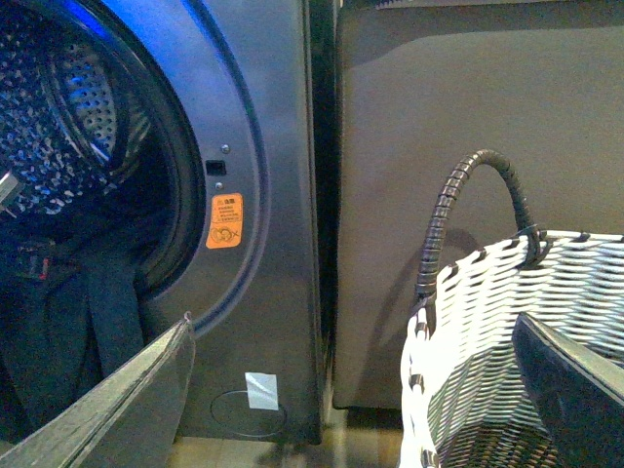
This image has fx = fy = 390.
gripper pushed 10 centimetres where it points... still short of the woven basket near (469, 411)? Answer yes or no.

Yes.

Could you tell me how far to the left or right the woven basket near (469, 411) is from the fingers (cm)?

Close to 15.9 centimetres right.

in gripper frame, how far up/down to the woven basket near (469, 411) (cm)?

Shift 29.7 centimetres down.

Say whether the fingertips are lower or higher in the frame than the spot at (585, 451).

In the frame, the fingertips appear higher than the spot at (585, 451).

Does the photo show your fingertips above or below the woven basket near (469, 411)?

The fingertips appear above the woven basket near (469, 411) in the photo.

